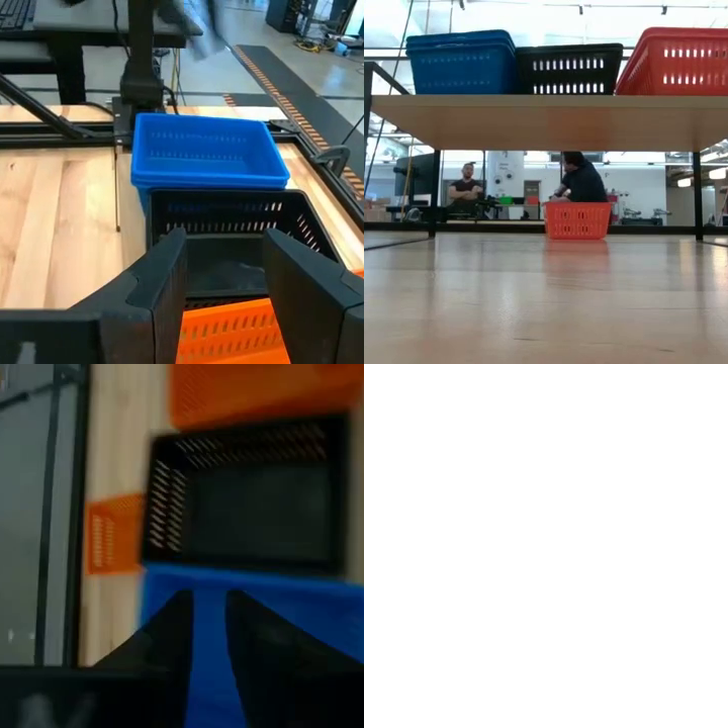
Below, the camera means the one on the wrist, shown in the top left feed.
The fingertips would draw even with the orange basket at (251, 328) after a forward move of 3.2 inches.
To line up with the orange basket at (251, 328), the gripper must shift right.
